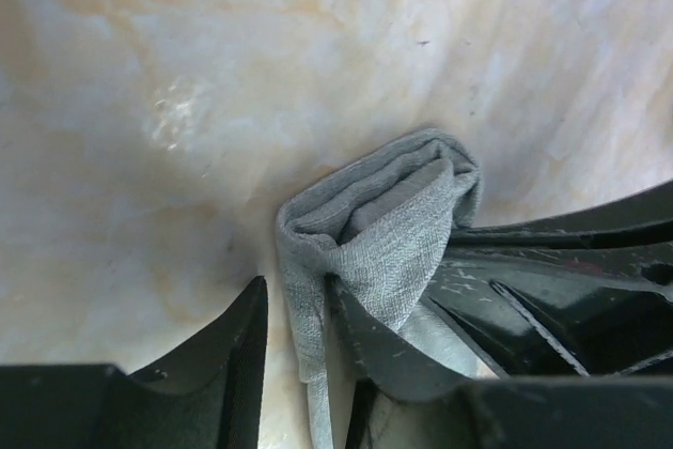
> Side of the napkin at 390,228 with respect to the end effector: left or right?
right
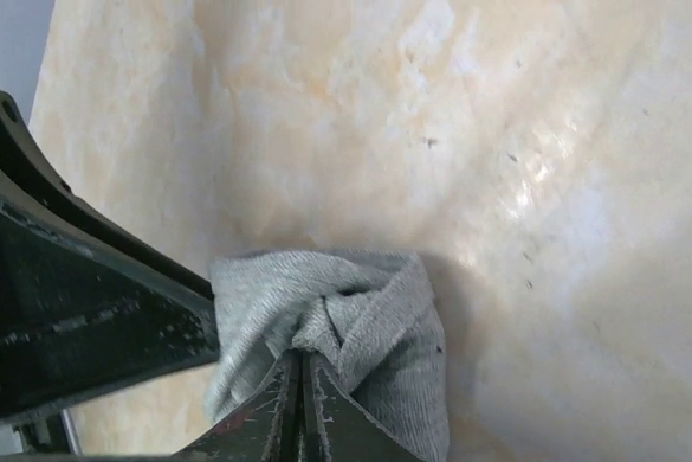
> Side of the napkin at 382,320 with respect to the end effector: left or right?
right
